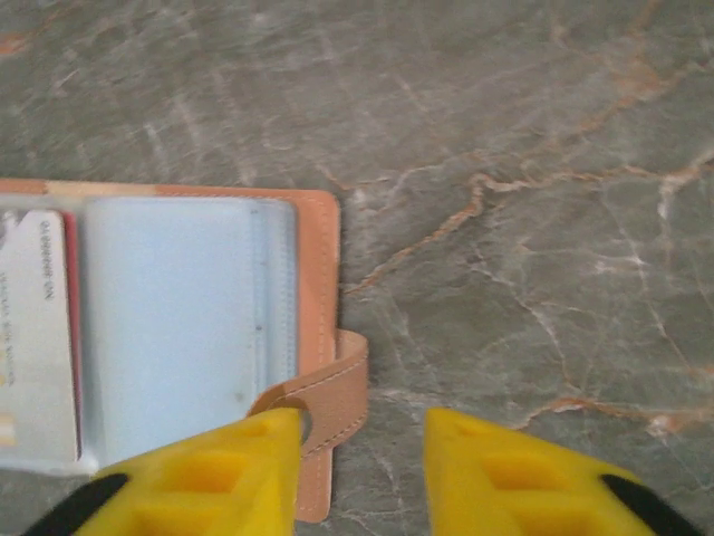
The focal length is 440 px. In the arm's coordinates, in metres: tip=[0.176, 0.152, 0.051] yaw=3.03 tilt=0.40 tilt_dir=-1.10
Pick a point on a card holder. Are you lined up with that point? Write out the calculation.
Card holder: at (328, 385)
Where the gripper would land: (392, 365)
Offset right in the picture ~ -0.013 m
Offset up in the picture ~ 0.002 m
Picture right, in the arm's axes = (cos(yaw), sin(yaw)) = (cos(3.03), sin(3.03)) = (-0.994, 0.111)
Picture up, in the arm's axes = (-sin(yaw), cos(yaw)) = (-0.111, -0.994)
Move = offset right * picture right + offset up * picture up = -0.013 * (-0.994, 0.111) + 0.002 * (-0.111, -0.994) = (0.013, -0.003) m
Target = tip + move = (0.176, 0.152) + (0.013, -0.003) = (0.189, 0.149) m
Length of the move = sqrt(0.013**2 + (-0.003)**2) = 0.013 m
Lined up (within 0.02 m)? 0.013 < 0.02, so yes
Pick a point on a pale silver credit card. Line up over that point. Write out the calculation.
Pale silver credit card: at (38, 410)
Where the gripper would land: (392, 365)
Offset right in the picture ~ -0.118 m
Offset up in the picture ~ -0.020 m
Picture right, in the arm's axes = (cos(yaw), sin(yaw)) = (cos(3.03), sin(3.03)) = (-0.994, 0.111)
Picture up, in the arm's axes = (-sin(yaw), cos(yaw)) = (-0.111, -0.994)
Move = offset right * picture right + offset up * picture up = -0.118 * (-0.994, 0.111) + (-0.020) * (-0.111, -0.994) = (0.120, 0.007) m
Target = tip + move = (0.176, 0.152) + (0.120, 0.007) = (0.296, 0.159) m
Length of the move = sqrt(0.120**2 + 0.007**2) = 0.120 m
Lined up to begin with (within 0.02 m)? 0.120 >= 0.02, so no
